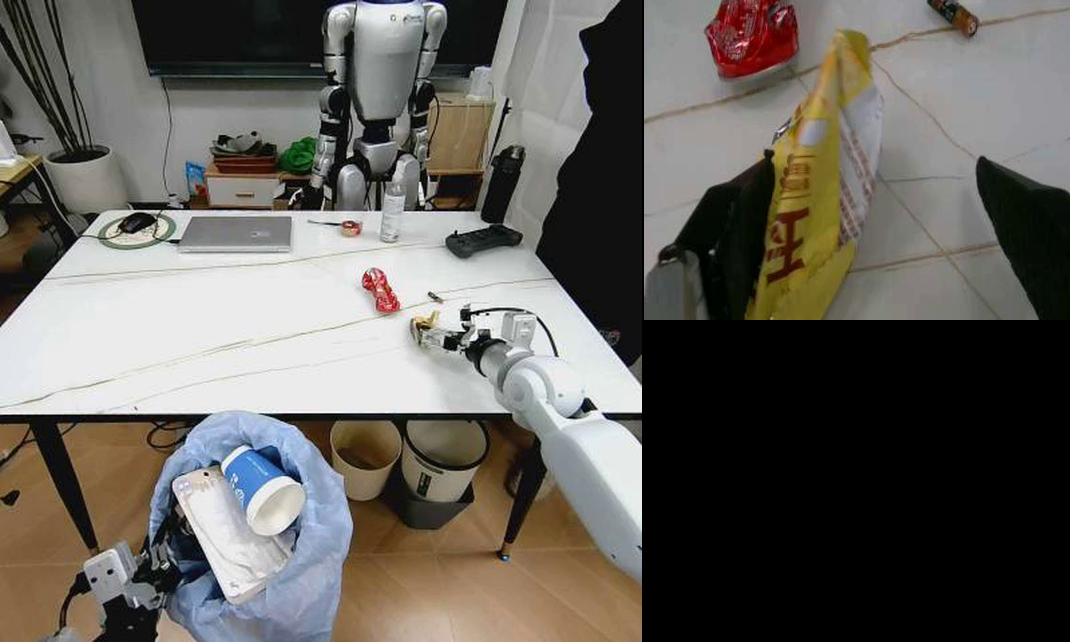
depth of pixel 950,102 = 0.16 m
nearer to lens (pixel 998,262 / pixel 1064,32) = Pixel 998,262
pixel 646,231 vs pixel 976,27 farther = Pixel 976,27
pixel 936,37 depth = 0.19 m
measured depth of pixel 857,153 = 0.13 m
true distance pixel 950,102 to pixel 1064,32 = 0.08 m
